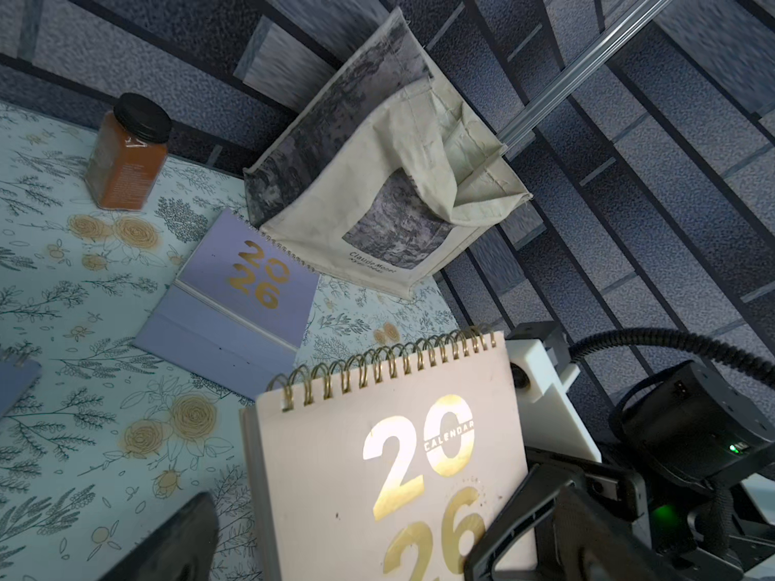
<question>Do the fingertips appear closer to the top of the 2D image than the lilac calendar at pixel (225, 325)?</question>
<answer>No.</answer>
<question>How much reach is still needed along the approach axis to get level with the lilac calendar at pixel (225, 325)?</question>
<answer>11 inches.</answer>
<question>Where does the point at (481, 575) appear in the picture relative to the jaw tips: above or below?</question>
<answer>The point at (481, 575) appears below the jaw tips in the picture.</answer>
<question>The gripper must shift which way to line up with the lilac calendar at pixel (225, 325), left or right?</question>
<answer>Left, no doubt.</answer>
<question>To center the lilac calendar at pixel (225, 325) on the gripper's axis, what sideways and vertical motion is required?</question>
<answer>The gripper should go 7 inches to the left and 4 inches down.</answer>
